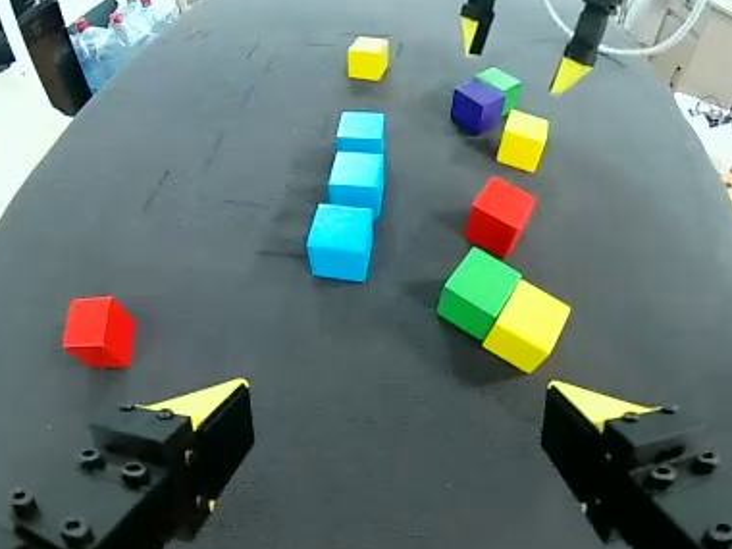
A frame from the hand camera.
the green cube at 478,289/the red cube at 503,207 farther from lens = the red cube
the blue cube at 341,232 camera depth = 21.1 cm
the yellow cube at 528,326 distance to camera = 18.3 cm
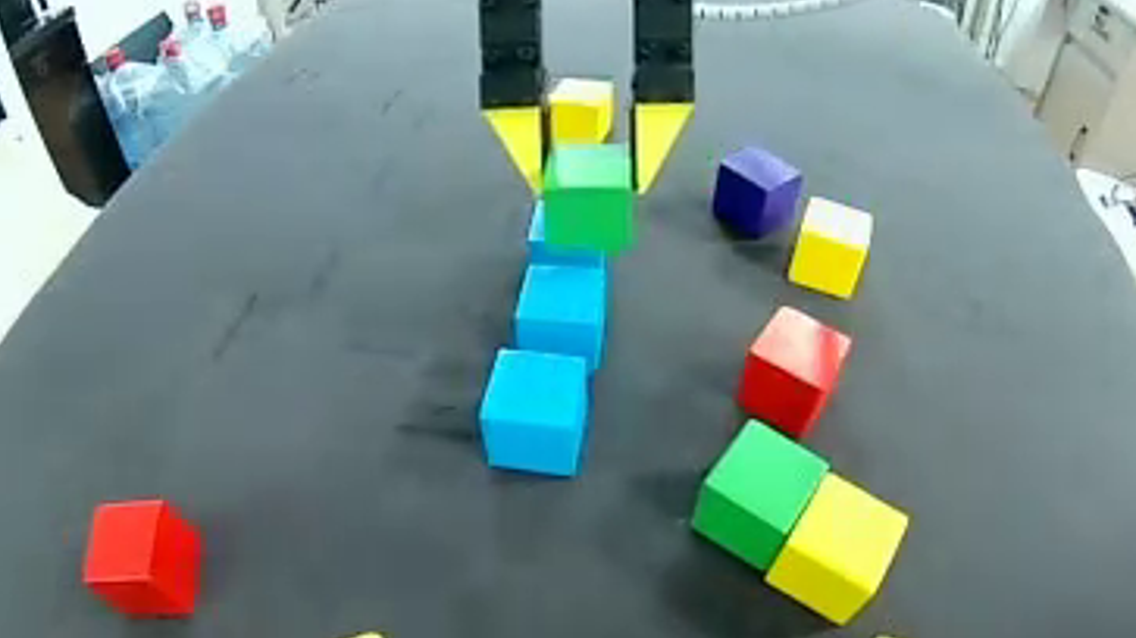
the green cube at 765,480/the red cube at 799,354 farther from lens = the red cube
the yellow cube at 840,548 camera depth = 18.3 cm
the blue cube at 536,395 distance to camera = 21.1 cm
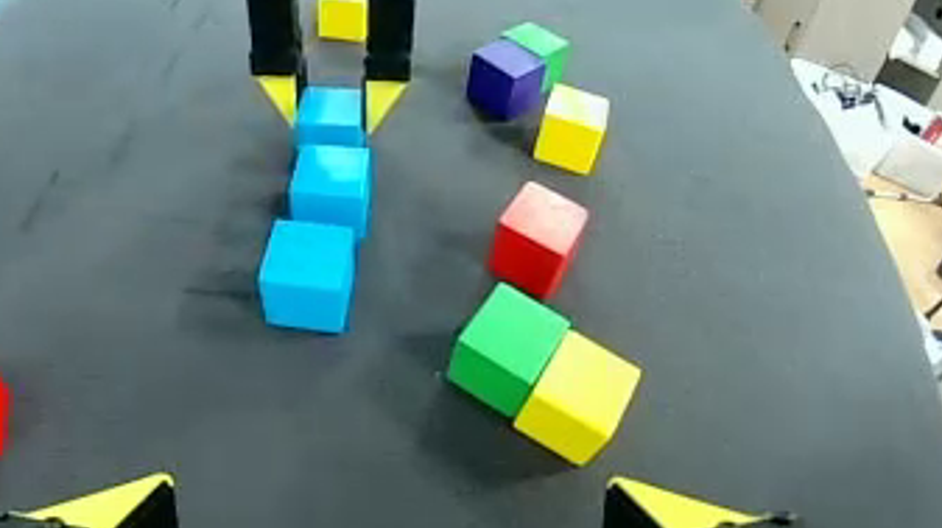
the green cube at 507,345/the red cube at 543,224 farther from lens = the red cube
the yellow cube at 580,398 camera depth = 18.3 cm
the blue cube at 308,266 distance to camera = 21.0 cm
